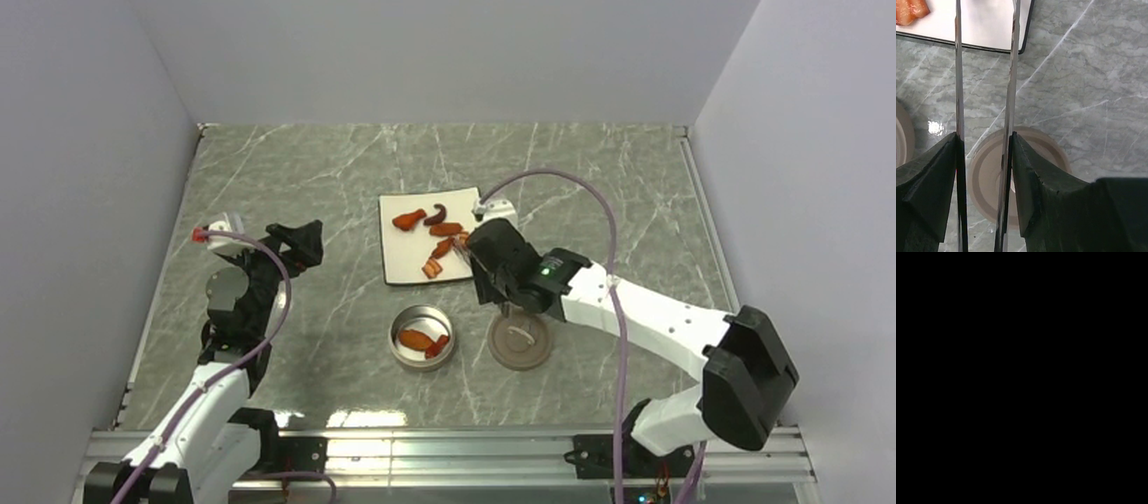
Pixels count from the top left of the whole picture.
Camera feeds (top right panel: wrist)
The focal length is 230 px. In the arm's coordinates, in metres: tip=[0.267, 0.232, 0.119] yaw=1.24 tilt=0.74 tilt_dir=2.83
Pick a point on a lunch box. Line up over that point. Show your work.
Lunch box: pixel (901, 124)
Going straight down, the gripper lands at: (989, 113)
Error right in the image ≈ -0.083 m
Error up in the image ≈ -0.004 m
Image right, in the arm's axes = (cos(yaw), sin(yaw)) = (cos(1.24), sin(1.24)) = (0.325, 0.946)
Image up, in the arm's axes = (-sin(yaw), cos(yaw)) = (-0.946, 0.325)
Move = error right × image right + error up × image up = -0.083 × (0.325, 0.946) + (-0.004) × (-0.946, 0.325) = (-0.023, -0.080) m
Target = tip + move = (0.267, 0.232) + (-0.023, -0.080) = (0.244, 0.152) m
Length of the move = √((-0.023)² + (-0.080)²) = 0.083 m
Lined up before the move (within 0.02 m)? 0.083 ≥ 0.02, so no
